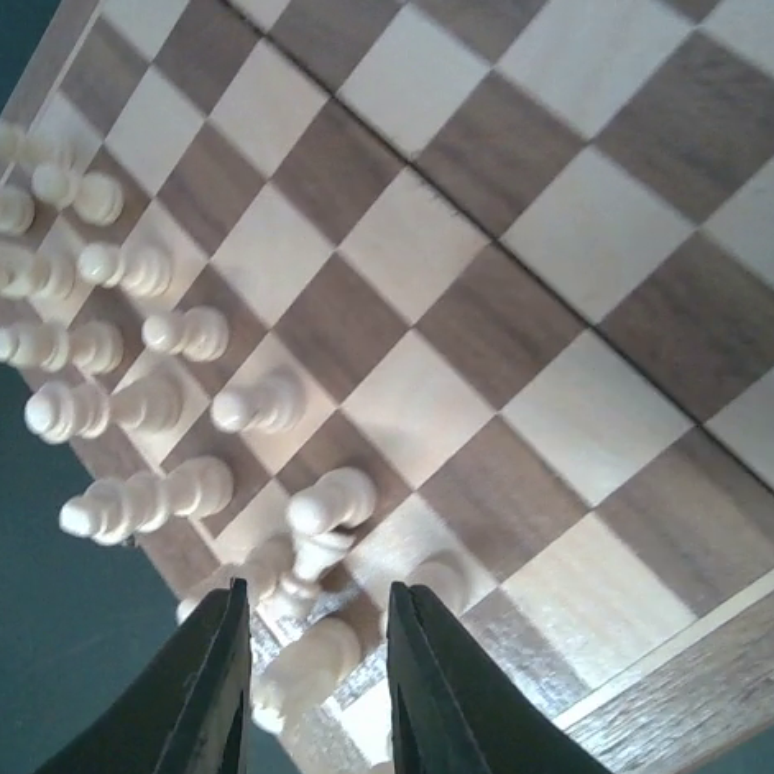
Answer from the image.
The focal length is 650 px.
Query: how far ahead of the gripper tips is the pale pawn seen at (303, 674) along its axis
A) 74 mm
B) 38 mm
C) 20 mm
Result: B
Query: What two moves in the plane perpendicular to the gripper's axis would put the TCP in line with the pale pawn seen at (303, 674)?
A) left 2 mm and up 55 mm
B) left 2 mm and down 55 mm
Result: B
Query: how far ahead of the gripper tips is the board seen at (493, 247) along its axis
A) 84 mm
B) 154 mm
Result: A
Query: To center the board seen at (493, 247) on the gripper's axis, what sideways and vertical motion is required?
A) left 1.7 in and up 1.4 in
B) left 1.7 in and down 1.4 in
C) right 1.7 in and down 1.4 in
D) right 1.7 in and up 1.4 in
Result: D
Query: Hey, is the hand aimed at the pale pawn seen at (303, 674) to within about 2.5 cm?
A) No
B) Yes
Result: A
